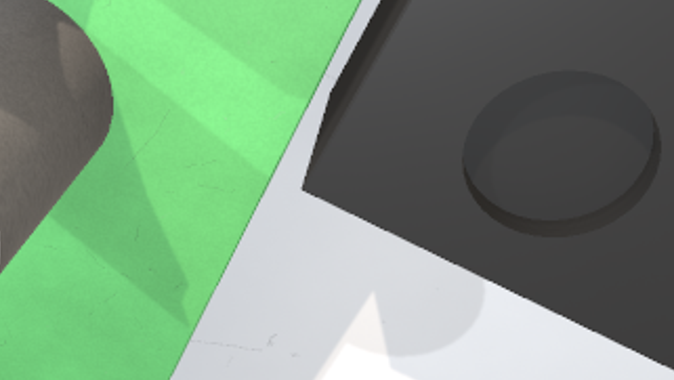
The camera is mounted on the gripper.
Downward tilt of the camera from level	58°
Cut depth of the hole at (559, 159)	0.6 cm
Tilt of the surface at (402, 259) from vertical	90°
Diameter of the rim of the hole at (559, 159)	3.7 cm
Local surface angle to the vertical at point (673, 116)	90°
